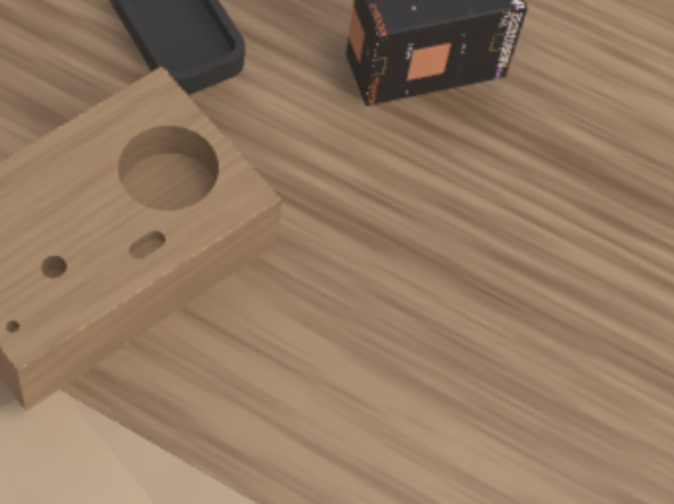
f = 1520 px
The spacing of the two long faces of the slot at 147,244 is 7 millimeters.
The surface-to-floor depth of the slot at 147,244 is 6 millimeters.
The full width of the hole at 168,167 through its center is 37 millimeters.
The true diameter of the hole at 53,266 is 9 millimeters.
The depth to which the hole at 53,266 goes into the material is 10 millimeters.
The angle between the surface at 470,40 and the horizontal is 90 degrees.
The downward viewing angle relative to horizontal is 60 degrees.
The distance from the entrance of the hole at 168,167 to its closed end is 19 millimeters.
